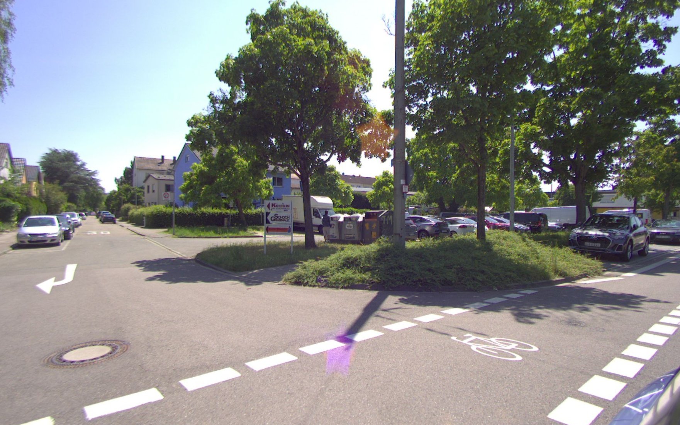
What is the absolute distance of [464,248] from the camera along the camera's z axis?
415 inches

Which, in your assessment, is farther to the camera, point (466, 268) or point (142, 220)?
point (142, 220)

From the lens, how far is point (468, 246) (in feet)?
35.7

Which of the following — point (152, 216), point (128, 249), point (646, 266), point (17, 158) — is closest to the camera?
point (646, 266)

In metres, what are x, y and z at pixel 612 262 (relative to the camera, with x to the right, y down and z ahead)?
(9.08, 1.62, 13.07)

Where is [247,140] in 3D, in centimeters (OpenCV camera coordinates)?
(-338, -252, 1389)

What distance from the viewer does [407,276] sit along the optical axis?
8474 millimetres

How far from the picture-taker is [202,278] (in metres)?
9.18

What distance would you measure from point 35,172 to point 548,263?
9168 cm

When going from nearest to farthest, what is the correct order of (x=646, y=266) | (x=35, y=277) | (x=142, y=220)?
(x=35, y=277), (x=646, y=266), (x=142, y=220)

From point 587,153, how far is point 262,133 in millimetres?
14493

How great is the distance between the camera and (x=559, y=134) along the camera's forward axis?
19249 millimetres

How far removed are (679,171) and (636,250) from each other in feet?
76.4

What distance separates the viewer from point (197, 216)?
3623 centimetres

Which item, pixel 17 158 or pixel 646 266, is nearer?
pixel 646 266

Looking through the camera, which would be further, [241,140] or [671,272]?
[241,140]

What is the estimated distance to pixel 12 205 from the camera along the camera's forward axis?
2855 cm

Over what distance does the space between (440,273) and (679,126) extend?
1412 inches

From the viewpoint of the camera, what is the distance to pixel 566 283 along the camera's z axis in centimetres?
928

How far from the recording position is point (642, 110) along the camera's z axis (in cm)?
1746

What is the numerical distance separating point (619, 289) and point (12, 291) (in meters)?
12.6

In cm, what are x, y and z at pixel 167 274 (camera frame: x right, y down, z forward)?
(-442, 153, 967)

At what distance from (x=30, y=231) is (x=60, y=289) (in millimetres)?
12511
